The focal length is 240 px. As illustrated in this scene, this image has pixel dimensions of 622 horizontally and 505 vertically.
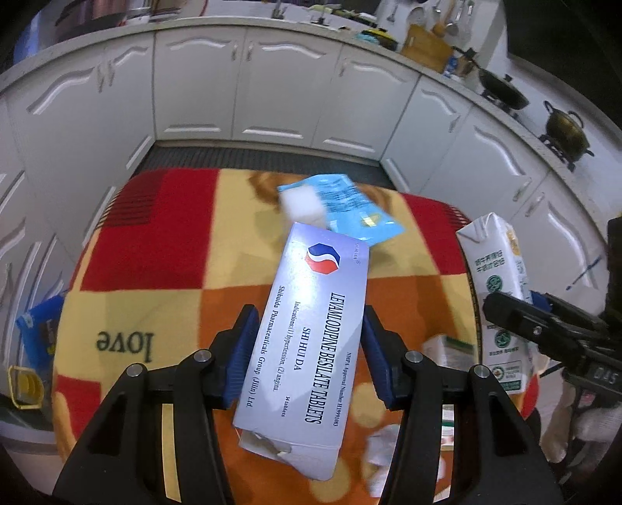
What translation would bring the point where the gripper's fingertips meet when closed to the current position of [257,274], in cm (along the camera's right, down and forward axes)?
(-4.3, -1.7, 7.5)

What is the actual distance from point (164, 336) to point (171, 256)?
0.08m

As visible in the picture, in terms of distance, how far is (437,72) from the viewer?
79.5 cm

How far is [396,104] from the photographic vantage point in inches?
43.04

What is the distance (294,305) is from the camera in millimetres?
106

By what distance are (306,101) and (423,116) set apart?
2.012ft

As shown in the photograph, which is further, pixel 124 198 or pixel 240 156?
pixel 240 156

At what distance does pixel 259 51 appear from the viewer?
793mm

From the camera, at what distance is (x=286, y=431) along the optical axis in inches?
2.95

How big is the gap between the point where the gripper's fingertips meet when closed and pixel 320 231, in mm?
48

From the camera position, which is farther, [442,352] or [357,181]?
[357,181]

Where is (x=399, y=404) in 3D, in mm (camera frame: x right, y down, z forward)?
(30, 49, 63)

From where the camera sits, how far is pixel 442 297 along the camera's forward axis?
240 mm

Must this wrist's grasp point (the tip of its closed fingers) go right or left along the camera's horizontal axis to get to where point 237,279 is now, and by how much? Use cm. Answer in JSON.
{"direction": "left", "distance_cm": 6.0}

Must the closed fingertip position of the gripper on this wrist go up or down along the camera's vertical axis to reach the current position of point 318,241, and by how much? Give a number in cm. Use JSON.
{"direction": "up", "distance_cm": 4.2}

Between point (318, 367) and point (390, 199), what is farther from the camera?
point (390, 199)

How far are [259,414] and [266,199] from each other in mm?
226

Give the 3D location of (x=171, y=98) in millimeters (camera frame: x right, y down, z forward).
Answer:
(-695, -796, 883)

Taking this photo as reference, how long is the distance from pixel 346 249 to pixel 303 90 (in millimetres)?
1202

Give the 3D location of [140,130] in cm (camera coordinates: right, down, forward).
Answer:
(-80.2, -59.2, 82.4)

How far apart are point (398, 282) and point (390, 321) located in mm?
48

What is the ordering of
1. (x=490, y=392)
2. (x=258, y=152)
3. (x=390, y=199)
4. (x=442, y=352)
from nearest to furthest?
(x=490, y=392) → (x=442, y=352) → (x=390, y=199) → (x=258, y=152)

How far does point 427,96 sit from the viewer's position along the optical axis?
919 mm

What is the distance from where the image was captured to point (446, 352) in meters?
0.17

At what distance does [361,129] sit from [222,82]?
2.637 ft

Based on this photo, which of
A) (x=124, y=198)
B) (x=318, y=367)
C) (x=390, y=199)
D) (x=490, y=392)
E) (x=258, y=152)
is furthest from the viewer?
(x=258, y=152)

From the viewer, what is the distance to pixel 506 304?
0.319ft
